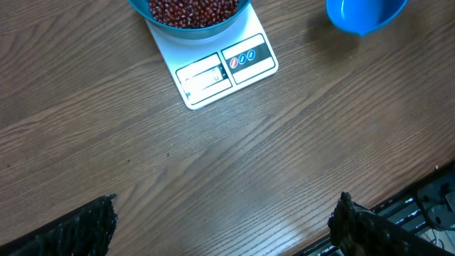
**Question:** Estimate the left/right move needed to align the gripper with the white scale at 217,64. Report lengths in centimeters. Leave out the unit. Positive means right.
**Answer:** -1.6

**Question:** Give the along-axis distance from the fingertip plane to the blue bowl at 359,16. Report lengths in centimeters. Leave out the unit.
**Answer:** 29.3

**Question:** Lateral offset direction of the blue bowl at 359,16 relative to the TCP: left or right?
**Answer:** right

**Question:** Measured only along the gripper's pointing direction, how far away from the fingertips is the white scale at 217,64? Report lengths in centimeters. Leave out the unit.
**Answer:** 27.4

